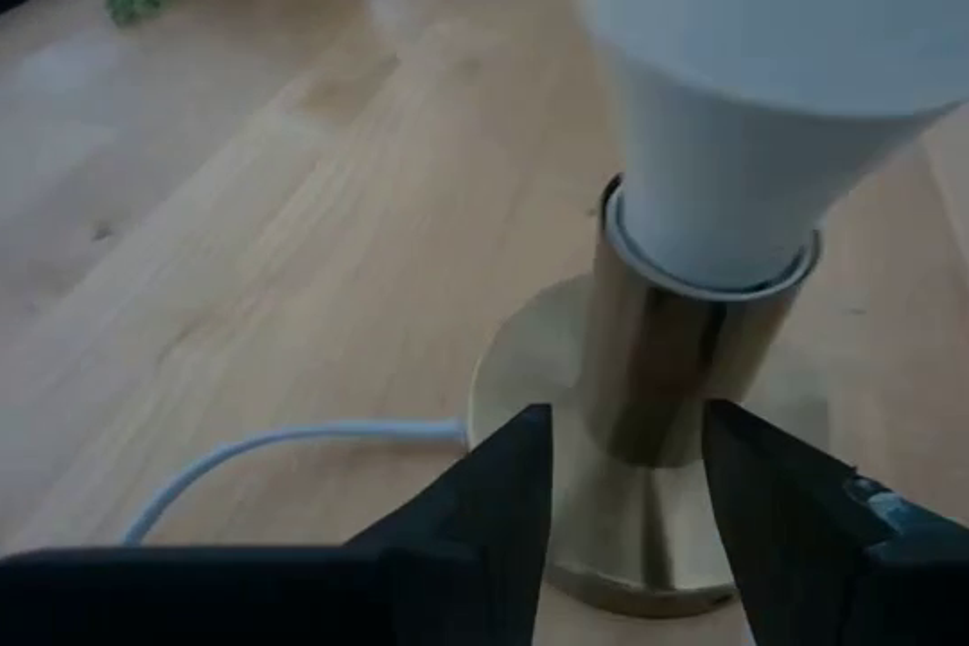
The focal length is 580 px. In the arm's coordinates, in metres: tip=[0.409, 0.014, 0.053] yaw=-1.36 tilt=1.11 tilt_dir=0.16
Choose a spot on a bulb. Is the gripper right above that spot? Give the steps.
Bulb: at (774, 90)
Going straight down, the gripper lands at: (627, 428)
Error right in the picture ≈ 0.004 m
Error up in the picture ≈ -0.007 m (measured in the arm's xy plane; from this camera angle, the point appears above the landing spot)
Picture right, in the arm's axes = (cos(yaw), sin(yaw)) = (cos(-1.36), sin(-1.36)) = (0.209, -0.978)
Picture up, in the arm's axes = (-sin(yaw), cos(yaw)) = (0.978, 0.209)
Move = error right · picture right + error up · picture up = 0.004 · (0.209, -0.978) + (-0.007) · (0.978, 0.209) = (-0.006, -0.005) m
Target = tip + move = (0.409, 0.014) + (-0.006, -0.005) = (0.403, 0.009) m
Distance to move = √((-0.006)² + (-0.005)²) = 0.008 m
Lined up (within 0.02 m)? 0.008 < 0.02, so yes
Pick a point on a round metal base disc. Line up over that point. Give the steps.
Round metal base disc: at (637, 562)
Going straight down, the gripper lands at: (627, 428)
Error right in the picture ≈ 0.006 m
Error up in the picture ≈ -0.013 m
Picture right, in the arm's axes = (cos(yaw), sin(yaw)) = (cos(-1.36), sin(-1.36)) = (0.209, -0.978)
Picture up, in the arm's axes = (-sin(yaw), cos(yaw)) = (0.978, 0.209)
Move = error right · picture right + error up · picture up = 0.006 · (0.209, -0.978) + (-0.013) · (0.978, 0.209) = (-0.011, -0.009) m
Target = tip + move = (0.409, 0.014) + (-0.011, -0.009) = (0.398, 0.005) m
Distance to move = √((-0.011)² + (-0.009)²) = 0.014 m
Lined up to begin with (within 0.02 m)? 0.014 < 0.02, so yes
